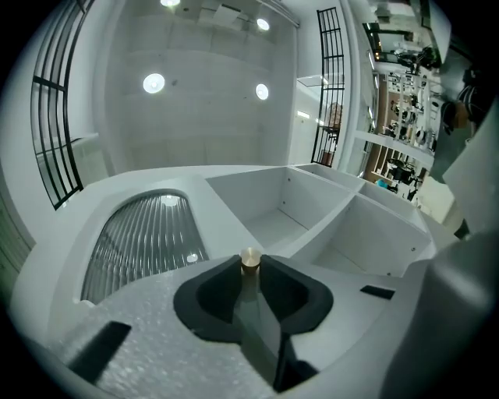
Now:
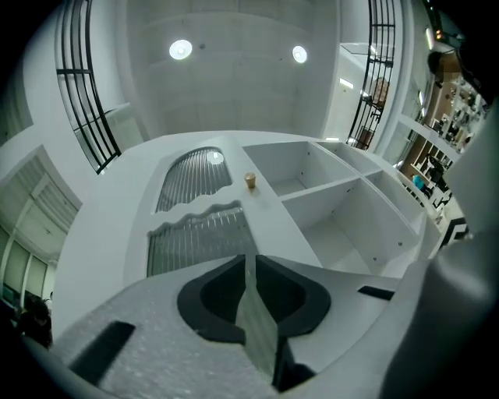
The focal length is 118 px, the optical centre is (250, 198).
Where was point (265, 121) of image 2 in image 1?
[233, 156]
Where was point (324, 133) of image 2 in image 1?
[289, 162]
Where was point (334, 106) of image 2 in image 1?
[295, 137]
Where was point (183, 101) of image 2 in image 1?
[152, 137]
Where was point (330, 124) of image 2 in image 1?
[292, 154]
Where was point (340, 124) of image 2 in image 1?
[301, 152]
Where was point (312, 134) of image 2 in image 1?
[279, 164]
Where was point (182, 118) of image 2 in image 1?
[150, 154]
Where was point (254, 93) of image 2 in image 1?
[221, 130]
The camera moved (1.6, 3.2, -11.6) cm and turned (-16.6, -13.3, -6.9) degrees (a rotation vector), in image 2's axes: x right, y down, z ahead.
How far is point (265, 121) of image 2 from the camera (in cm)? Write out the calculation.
Match in image 1: (233, 156)
Lens distortion: too large to triangulate
Depth by eye ≈ 393.0 cm
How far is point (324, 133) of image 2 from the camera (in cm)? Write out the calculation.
Match in image 1: (289, 162)
Lens distortion: too large to triangulate
Depth by eye ≈ 394.6 cm
